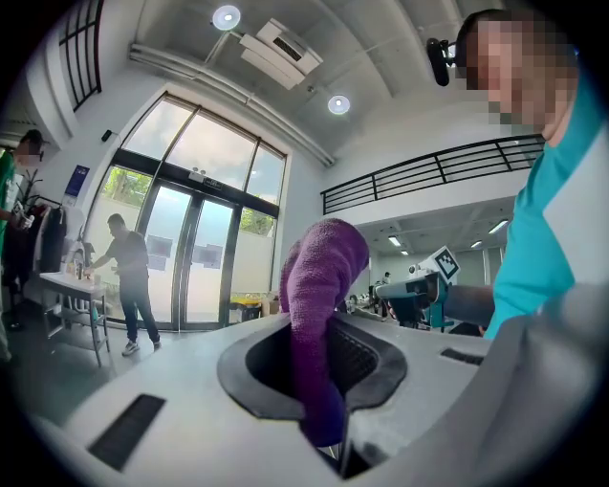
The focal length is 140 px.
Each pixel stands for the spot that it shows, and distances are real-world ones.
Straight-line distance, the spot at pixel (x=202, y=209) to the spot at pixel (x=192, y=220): 10.4 inches.
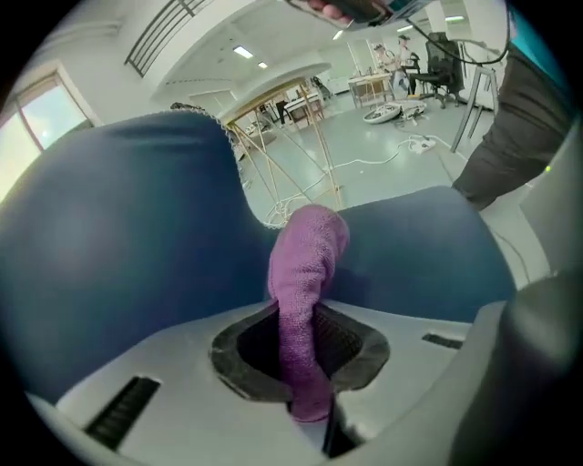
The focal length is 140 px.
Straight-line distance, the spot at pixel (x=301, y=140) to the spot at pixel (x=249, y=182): 36.7 inches.
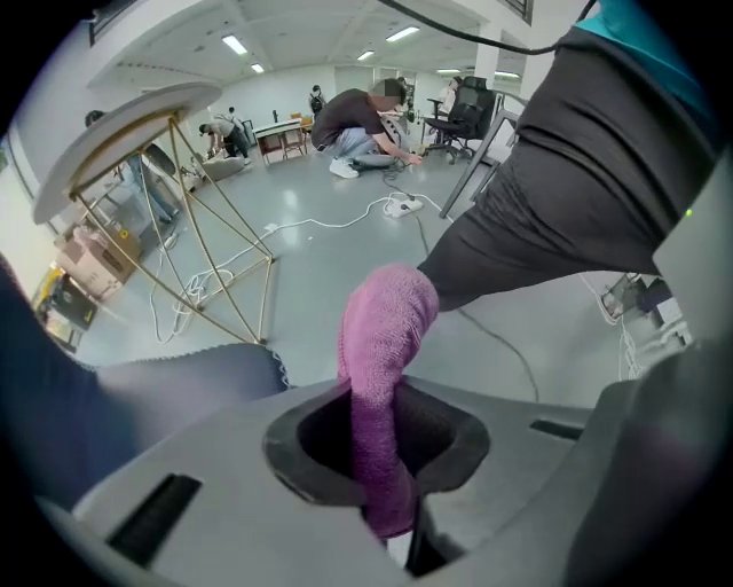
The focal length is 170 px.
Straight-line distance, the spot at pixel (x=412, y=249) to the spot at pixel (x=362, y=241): 9.5 inches.
